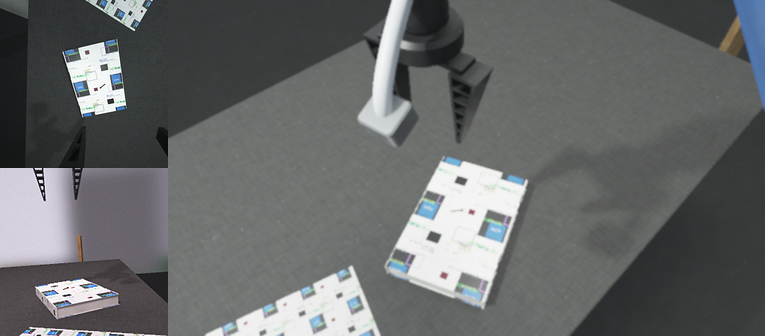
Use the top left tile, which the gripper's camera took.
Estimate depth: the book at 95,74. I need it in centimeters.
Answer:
32.6 centimeters
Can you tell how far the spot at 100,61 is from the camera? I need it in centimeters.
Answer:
31.2 centimeters
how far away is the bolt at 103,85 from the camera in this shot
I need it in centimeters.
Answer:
33.2 centimeters
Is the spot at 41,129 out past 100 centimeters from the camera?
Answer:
no
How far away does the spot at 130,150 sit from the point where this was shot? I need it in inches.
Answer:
17.9 inches
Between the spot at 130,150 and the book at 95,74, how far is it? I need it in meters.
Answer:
0.375 meters
